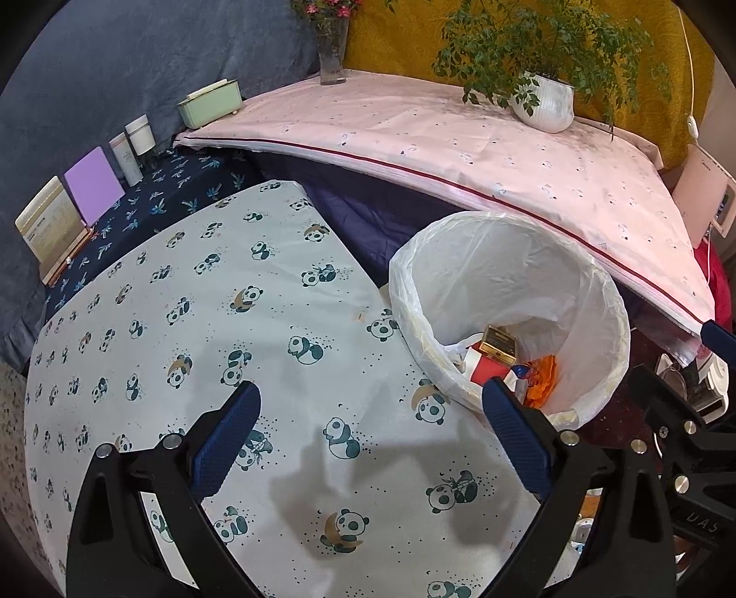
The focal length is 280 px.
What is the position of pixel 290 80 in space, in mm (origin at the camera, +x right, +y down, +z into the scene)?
(-322, -898, 879)

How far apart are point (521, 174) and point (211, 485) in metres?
0.45

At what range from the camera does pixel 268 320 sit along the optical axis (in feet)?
0.82

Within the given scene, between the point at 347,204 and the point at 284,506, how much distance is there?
666 millimetres

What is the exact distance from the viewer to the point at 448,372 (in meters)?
0.20

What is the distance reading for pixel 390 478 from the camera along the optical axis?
0.17 m

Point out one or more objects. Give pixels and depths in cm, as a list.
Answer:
- panda-print table (207, 330): 24.9 cm
- gold box (498, 343): 37.7 cm
- white plastic bag (516, 258): 33.8 cm

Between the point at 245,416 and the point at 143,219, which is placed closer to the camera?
the point at 245,416

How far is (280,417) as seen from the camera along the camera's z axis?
196 millimetres

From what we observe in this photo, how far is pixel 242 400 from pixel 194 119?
89.8 centimetres

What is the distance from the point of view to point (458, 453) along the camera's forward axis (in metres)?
0.17

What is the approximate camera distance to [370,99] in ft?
2.00

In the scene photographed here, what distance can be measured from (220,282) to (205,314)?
0.04 meters

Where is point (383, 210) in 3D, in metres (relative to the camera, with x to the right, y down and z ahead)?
(0.033, -0.205, 0.636)

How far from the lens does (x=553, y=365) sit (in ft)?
1.02

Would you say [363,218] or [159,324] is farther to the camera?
[363,218]

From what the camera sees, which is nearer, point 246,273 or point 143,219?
point 246,273

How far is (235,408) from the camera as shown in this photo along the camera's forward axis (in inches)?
3.41
